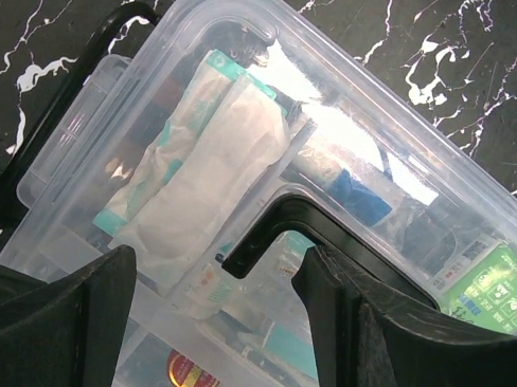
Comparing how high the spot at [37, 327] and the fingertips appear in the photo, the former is lower.
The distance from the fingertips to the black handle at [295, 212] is 31 millimeters.
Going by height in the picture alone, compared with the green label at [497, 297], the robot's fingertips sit higher.
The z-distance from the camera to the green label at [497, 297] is 160 millimeters.
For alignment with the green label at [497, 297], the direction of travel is right.
